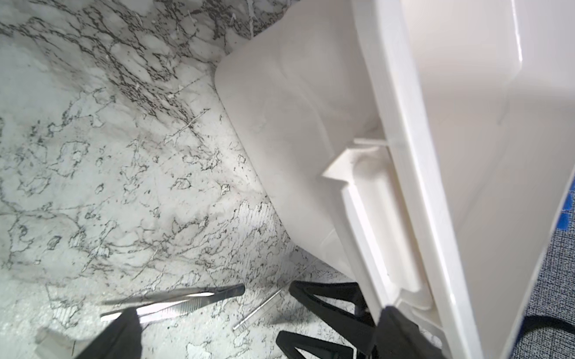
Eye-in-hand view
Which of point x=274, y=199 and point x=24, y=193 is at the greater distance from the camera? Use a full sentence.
Of point x=274, y=199 and point x=24, y=193, the more remote from the camera is point x=274, y=199.
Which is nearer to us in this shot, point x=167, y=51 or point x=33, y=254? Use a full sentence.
When point x=167, y=51 and point x=33, y=254 are compared by distance to the camera, the closer is point x=33, y=254.
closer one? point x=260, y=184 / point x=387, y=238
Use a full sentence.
Of point x=260, y=184 and point x=387, y=238, the one in front from the camera's view is point x=387, y=238.
